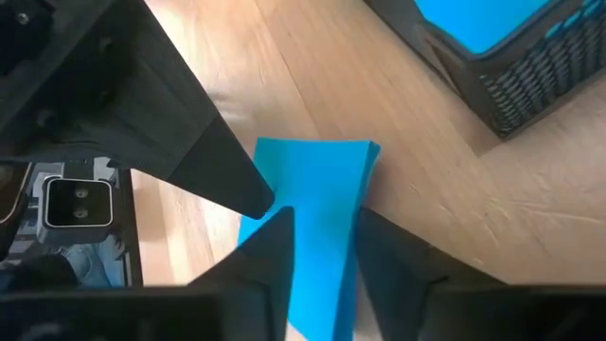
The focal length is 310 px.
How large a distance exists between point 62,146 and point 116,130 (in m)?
0.01

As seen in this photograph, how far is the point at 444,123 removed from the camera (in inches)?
4.01

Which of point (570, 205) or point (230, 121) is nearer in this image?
point (570, 205)

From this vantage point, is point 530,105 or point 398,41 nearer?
point 530,105

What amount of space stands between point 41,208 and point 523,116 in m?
0.29

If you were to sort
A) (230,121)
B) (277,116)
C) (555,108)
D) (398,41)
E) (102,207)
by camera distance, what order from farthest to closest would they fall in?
(102,207), (230,121), (277,116), (398,41), (555,108)

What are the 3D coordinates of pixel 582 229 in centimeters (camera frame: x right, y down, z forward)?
(7.0, 1.4, 7.6)

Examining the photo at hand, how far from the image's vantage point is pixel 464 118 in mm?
98

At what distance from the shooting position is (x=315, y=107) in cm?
14.0

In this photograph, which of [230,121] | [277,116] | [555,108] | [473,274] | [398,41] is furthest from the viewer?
[230,121]

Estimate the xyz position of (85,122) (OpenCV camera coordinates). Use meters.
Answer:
(-0.063, -0.014, 0.089)

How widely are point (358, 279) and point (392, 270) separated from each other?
39 mm

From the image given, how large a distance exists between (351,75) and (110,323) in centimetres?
11.8

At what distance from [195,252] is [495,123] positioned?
0.17m

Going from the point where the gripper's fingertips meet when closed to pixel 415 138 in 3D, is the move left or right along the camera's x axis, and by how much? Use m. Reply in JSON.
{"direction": "right", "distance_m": 0.029}

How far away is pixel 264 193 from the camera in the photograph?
114mm

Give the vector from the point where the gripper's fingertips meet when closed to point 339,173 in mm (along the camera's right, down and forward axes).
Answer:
(3, -18, 1)

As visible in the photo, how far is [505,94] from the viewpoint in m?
0.07

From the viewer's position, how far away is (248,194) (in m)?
0.11

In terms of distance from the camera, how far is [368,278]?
0.300ft

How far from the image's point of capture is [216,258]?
17.3 cm

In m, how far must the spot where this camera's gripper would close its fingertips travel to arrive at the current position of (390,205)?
0.02

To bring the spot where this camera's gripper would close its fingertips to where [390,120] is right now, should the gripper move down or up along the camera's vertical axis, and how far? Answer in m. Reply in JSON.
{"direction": "up", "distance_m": 0.037}

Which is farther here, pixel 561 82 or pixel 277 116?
pixel 277 116

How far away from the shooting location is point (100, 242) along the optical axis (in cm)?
25.1

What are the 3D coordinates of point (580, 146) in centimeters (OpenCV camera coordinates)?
(7.2, -0.7, 7.9)

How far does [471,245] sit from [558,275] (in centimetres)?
2.1
